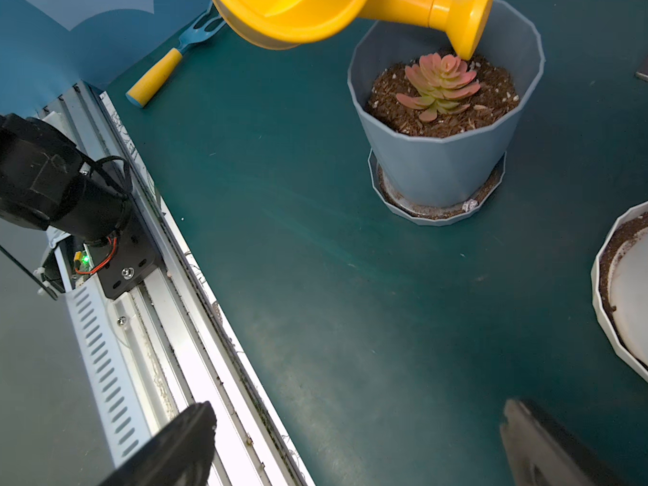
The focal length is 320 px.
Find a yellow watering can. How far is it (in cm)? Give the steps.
Location: (291, 5)
Edge pixels: (217, 9), (488, 17)
Size in pixels = √((488 − 217)² + (17 − 9)²) = 271 px
Real size ≈ 15.2 cm
Distance from the camera = focal length × real size / size in pixels = 320 × 15.2 / 271 = 17.9 cm
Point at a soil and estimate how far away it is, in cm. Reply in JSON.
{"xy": [395, 105], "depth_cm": 27.7}
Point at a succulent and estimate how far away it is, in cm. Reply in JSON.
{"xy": [441, 81], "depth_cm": 26.2}
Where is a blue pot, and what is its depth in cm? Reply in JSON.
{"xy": [441, 166], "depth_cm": 23.8}
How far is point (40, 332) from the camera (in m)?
0.377
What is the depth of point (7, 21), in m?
0.464
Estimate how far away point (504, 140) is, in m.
0.234
